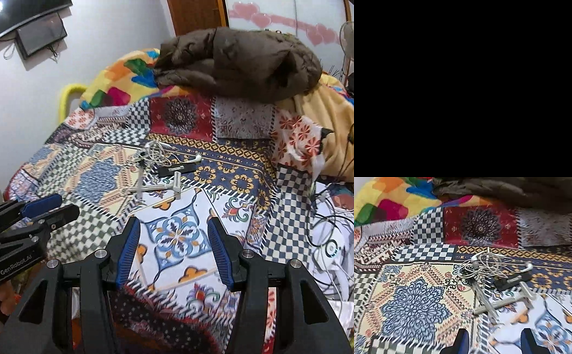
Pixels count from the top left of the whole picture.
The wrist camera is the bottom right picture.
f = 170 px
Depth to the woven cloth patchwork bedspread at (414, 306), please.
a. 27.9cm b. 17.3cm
a. 27.9cm
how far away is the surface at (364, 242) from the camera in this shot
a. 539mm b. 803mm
a. 539mm
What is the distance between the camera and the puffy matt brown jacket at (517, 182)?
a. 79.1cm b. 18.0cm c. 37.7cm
c. 37.7cm
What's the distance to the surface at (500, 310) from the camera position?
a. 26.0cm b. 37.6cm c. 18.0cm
a. 26.0cm
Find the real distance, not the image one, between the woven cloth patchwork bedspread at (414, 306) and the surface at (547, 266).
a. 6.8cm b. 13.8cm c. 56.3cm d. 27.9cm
d. 27.9cm
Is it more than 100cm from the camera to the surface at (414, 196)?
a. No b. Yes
a. No
